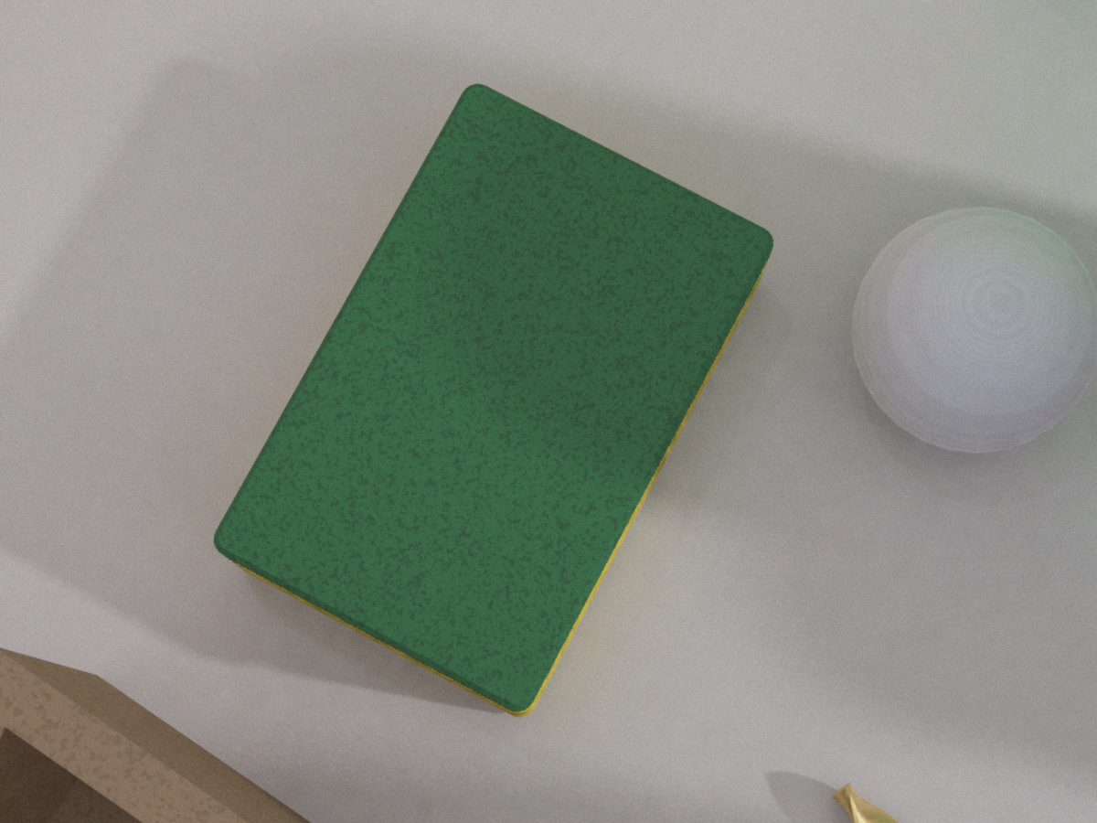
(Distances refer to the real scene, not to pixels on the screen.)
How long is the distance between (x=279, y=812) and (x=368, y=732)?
3.0 cm

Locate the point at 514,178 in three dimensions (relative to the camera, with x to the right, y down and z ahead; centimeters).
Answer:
(-0.6, -4.0, 38.3)

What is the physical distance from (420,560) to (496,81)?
0.099 metres

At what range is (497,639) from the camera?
0.369 m

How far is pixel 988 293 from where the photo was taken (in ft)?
1.200

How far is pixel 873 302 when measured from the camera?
37.8 centimetres

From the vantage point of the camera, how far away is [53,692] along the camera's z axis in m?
0.323

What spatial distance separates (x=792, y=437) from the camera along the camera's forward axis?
405mm

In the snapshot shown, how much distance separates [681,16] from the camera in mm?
419

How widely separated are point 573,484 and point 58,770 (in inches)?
3.90

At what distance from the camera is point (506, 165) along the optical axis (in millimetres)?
383

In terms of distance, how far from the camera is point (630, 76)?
0.417 meters

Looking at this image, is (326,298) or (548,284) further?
(326,298)

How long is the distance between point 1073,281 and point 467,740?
13.2 cm

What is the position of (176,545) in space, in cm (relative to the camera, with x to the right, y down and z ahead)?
(-6.7, 2.4, 40.2)

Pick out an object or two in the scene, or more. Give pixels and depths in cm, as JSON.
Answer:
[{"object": "ball", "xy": [976, 329], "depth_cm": 36.5}]

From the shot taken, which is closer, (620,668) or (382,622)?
(382,622)
